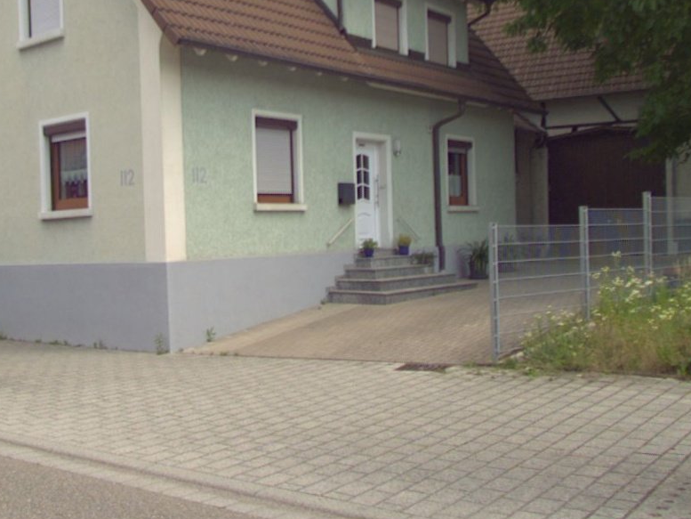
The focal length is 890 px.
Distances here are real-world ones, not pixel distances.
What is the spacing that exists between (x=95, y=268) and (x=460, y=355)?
18.2 feet

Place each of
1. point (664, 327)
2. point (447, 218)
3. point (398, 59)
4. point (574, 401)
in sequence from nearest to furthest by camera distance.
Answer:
point (574, 401) → point (664, 327) → point (398, 59) → point (447, 218)

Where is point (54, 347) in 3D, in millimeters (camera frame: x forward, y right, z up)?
(12944, -4381, -1311)

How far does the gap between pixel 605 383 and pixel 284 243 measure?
21.0 ft

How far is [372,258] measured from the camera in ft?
52.0

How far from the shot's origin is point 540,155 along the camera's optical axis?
101 ft

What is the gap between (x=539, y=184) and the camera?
30.7 m

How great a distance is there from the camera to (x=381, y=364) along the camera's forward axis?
10.6 metres

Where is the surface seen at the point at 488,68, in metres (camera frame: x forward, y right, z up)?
(20.64, 3.10, 4.14)

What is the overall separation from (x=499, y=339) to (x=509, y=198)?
11005mm

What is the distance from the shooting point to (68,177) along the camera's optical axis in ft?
45.3

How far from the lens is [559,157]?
30.4 m

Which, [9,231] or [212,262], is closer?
[212,262]

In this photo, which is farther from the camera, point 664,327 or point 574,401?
point 664,327

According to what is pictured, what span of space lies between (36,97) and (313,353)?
6289 millimetres

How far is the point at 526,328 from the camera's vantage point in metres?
12.0

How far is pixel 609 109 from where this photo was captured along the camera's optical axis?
29.8 m

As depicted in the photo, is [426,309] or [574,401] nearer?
[574,401]

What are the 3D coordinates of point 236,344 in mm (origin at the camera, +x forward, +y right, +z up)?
(12477, -1547, -1159)

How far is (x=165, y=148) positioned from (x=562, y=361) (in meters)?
5.82

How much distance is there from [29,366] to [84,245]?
9.40 ft

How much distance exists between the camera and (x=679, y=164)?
28970 mm

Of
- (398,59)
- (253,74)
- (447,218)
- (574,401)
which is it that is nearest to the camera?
(574,401)
